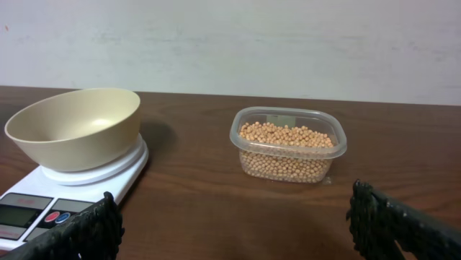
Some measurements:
Is the white scale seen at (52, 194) at a distance of less than 6 inches from the tips of the gripper fingers?
1: No
2: Yes

1

how far is the bowl seen at (74, 130) off the gripper centerline, left or right?
1: left 10.2 inches
2: right 10.2 inches

1

Robot, how far forward along the gripper's axis is the bowl seen at (74, 130) from your fingertips?
1: 7.5 inches
2: 16.0 inches
3: 5.2 inches
4: 11.0 inches

4

